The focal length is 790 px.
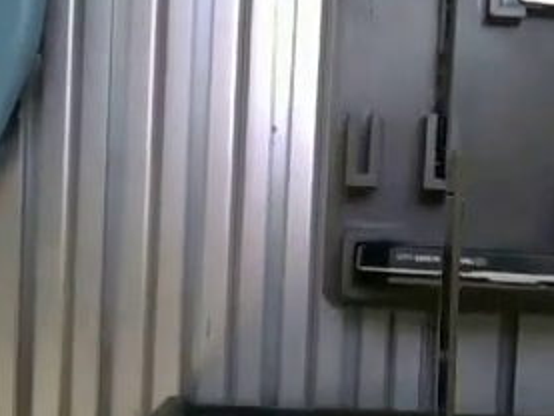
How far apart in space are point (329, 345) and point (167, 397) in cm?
8.4

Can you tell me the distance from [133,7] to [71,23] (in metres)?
0.031

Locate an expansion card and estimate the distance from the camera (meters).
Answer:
(541,269), 0.306 meters

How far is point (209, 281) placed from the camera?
0.395 metres

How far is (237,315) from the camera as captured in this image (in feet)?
1.293

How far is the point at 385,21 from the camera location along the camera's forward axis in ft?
1.258

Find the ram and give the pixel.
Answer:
(445, 347)

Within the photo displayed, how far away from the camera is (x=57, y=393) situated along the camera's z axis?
39.8 cm

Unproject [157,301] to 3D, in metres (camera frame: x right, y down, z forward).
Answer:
(-0.058, 0.046, 0.396)

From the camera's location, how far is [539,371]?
1.258 ft

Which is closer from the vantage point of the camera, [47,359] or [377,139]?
[377,139]

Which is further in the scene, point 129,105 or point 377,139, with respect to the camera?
point 129,105

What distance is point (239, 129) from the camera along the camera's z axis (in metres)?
0.397

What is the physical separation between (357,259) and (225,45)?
0.133 metres

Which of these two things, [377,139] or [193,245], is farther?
[193,245]

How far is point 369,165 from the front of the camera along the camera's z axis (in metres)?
0.369

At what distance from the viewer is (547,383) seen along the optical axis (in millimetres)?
383

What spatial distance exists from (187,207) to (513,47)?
0.583 ft

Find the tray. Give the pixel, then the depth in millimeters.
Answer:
(541, 107), 377 millimeters

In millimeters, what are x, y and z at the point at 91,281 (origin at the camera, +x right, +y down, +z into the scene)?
(-90, 36, 398)
